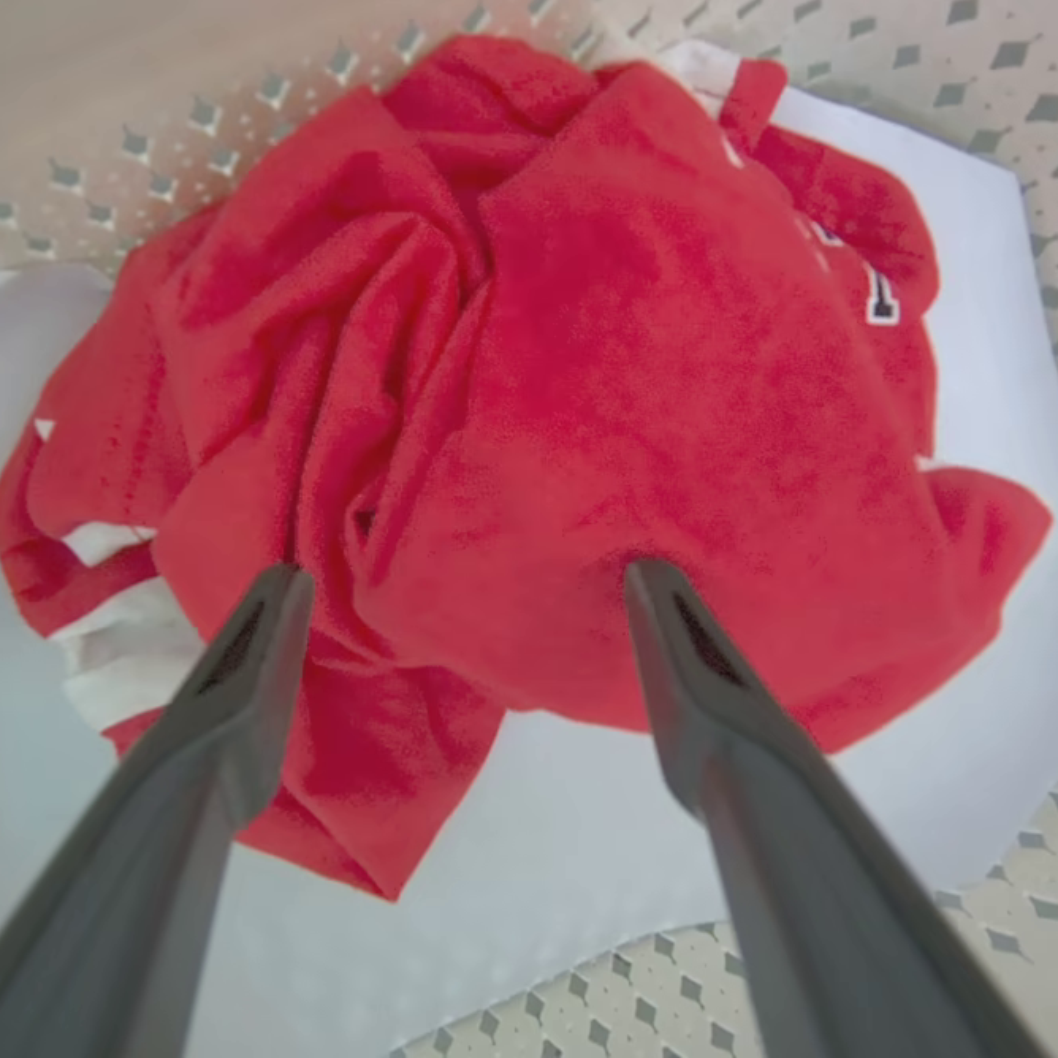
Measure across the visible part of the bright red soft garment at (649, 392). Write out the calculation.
Real span ≈ 15.6 cm
Edge pixels: (176, 594), (934, 272)
Apparent span = √((934 - 176)² + (594 - 272)²) = 824 px
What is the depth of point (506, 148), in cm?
13.1
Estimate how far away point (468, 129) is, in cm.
13.5
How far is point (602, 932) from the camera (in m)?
0.194
